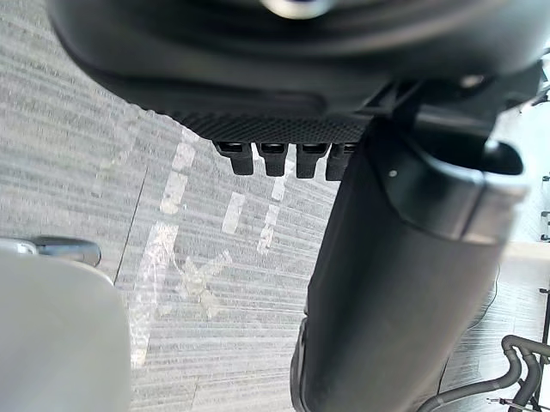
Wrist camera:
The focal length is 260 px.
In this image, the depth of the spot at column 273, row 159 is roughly 14.8 cm.
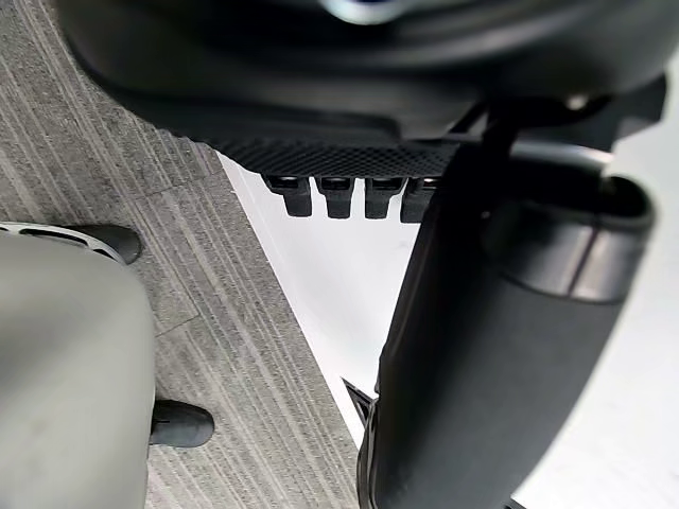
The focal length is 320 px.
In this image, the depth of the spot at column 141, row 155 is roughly 50.0 cm.
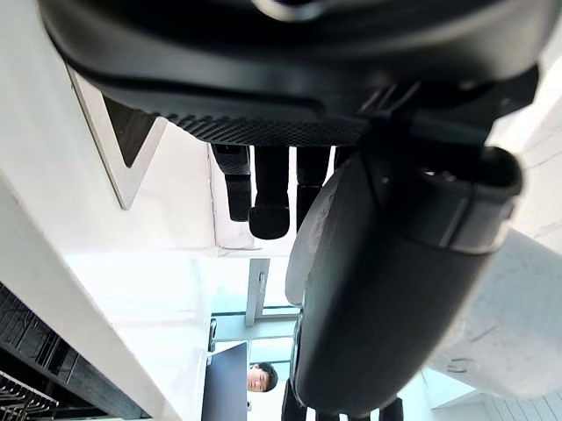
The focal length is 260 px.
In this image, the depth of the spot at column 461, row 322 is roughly 9.5 cm.
